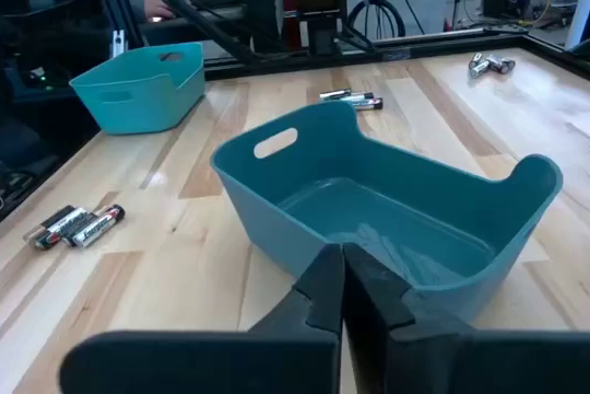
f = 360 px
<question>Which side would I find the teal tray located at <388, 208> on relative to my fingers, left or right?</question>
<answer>right</answer>
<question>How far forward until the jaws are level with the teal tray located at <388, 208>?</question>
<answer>~7.6 inches</answer>
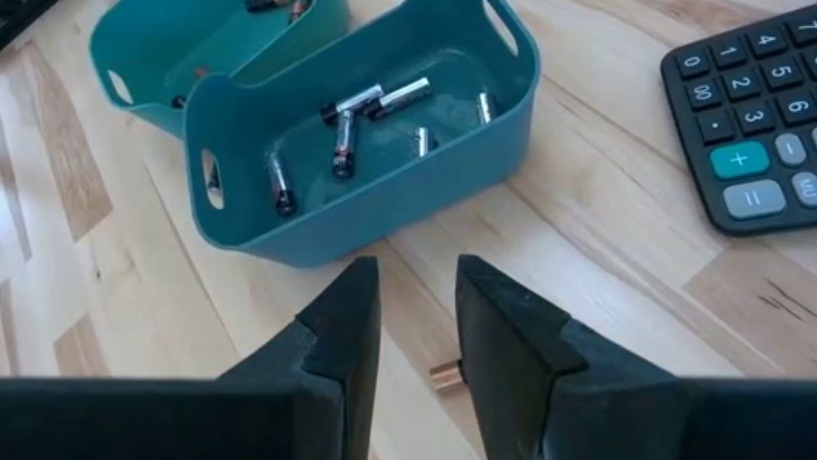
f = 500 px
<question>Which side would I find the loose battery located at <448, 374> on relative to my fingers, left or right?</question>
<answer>right</answer>
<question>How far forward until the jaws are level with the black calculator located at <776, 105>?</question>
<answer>~6.0 inches</answer>
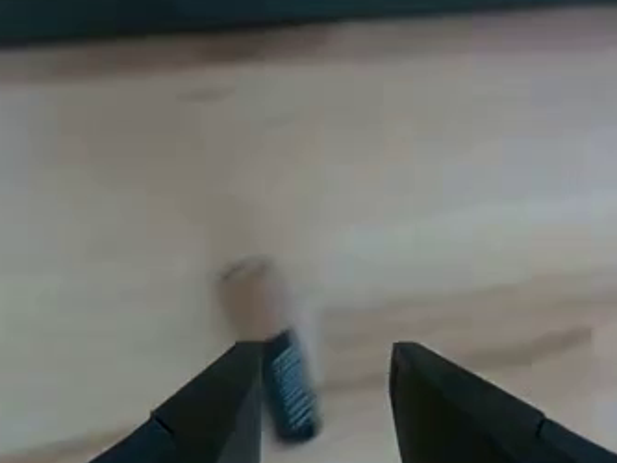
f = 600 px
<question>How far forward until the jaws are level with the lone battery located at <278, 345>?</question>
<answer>~1.6 inches</answer>
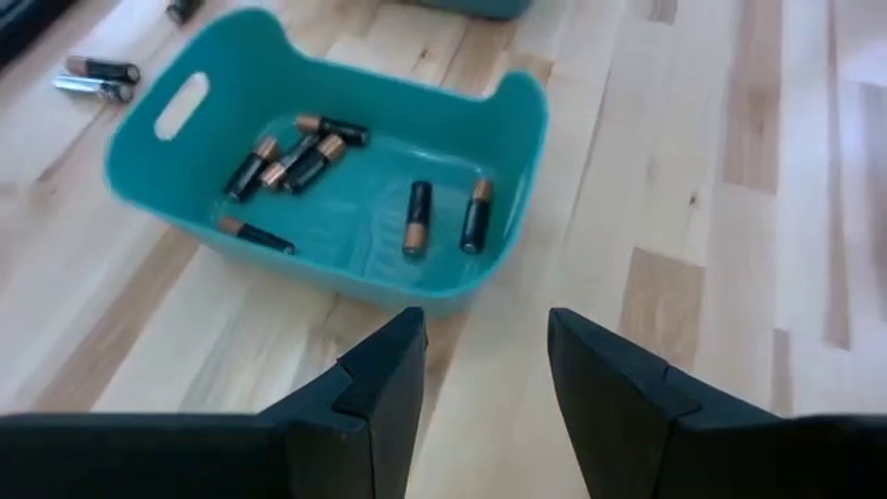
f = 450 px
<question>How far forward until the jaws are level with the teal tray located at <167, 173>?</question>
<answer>~6.1 inches</answer>
